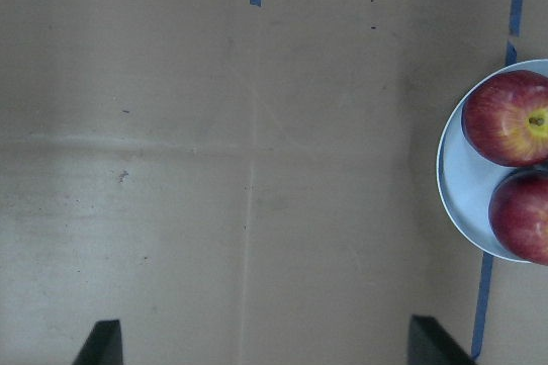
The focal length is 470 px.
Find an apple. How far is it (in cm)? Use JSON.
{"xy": [505, 113], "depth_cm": 36.3}
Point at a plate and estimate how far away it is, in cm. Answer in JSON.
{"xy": [469, 179], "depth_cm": 43.0}
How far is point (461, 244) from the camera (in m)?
0.448
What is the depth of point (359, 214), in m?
0.447
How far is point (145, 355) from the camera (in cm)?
46.6
